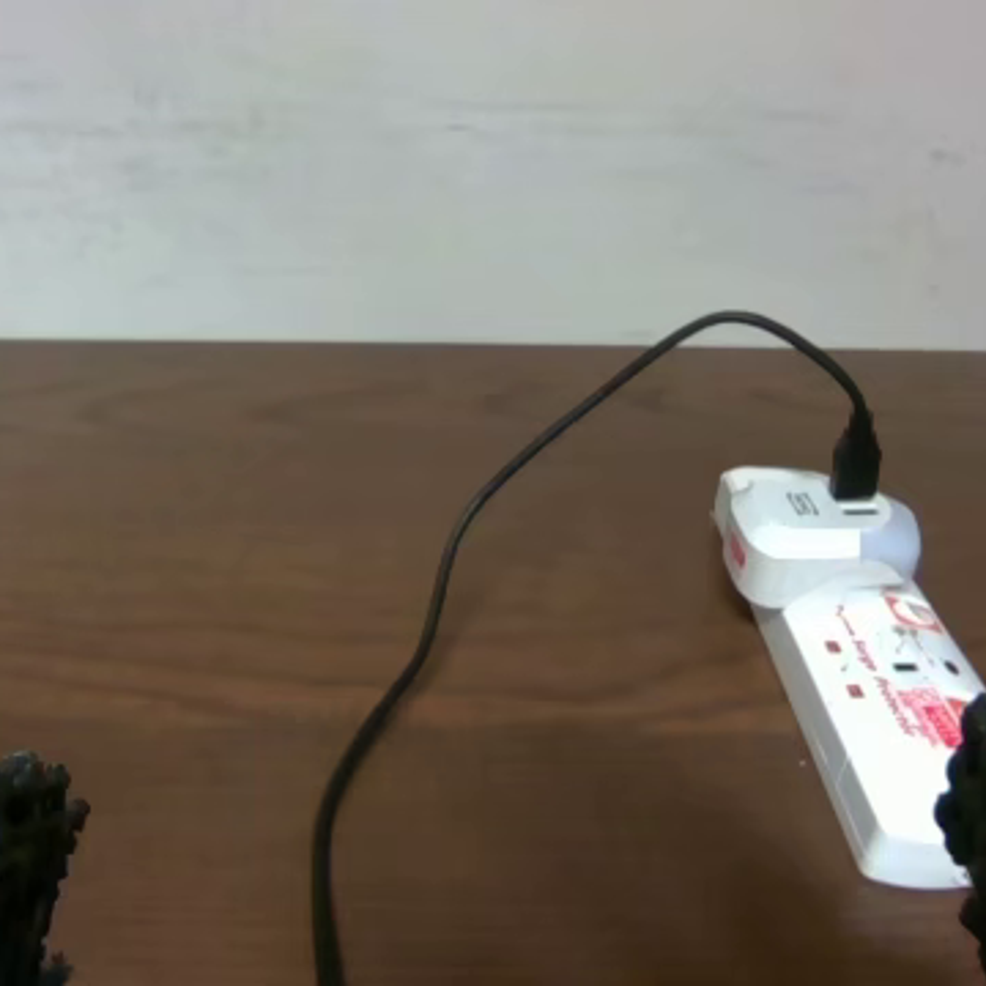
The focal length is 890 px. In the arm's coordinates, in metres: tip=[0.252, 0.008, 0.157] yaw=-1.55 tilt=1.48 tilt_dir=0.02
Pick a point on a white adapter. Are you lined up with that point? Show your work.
White adapter: pixel (814, 521)
Spot straight below the gripper: below the picture
Offset right in the picture ≈ 0.129 m
Offset up in the picture ≈ 0.221 m
Picture right, in the arm's axes = (cos(yaw), sin(yaw)) = (cos(-1.55), sin(-1.55)) = (0.021, -1.000)
Picture up, in the arm's axes = (-sin(yaw), cos(yaw)) = (1.000, 0.021)
Move = offset right × picture right + offset up × picture up = 0.129 × (0.021, -1.000) + 0.221 × (1.000, 0.021) = (0.224, -0.124) m
Target = tip + move = (0.252, 0.008) + (0.224, -0.124) = (0.476, -0.116) m
Length of the move = √(0.224² + (-0.124)²) = 0.256 m
Lined up (within 0.02 m)? 0.256 ≥ 0.02, so no
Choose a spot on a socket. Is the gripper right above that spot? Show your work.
Socket: pixel (872, 716)
Spot straight below the gripper: below the picture
Offset right in the picture ≈ 0.134 m
Offset up in the picture ≈ 0.154 m
Picture right, in the arm's axes = (cos(yaw), sin(yaw)) = (cos(-1.55), sin(-1.55)) = (0.021, -1.000)
Picture up, in the arm's axes = (-sin(yaw), cos(yaw)) = (1.000, 0.021)
Move = offset right × picture right + offset up × picture up = 0.134 × (0.021, -1.000) + 0.154 × (1.000, 0.021) = (0.157, -0.131) m
Target = tip + move = (0.252, 0.008) + (0.157, -0.131) = (0.409, -0.123) m
Length of the move = √(0.157² + (-0.131)²) = 0.204 m
Lined up (within 0.02 m)? 0.204 ≥ 0.02, so no
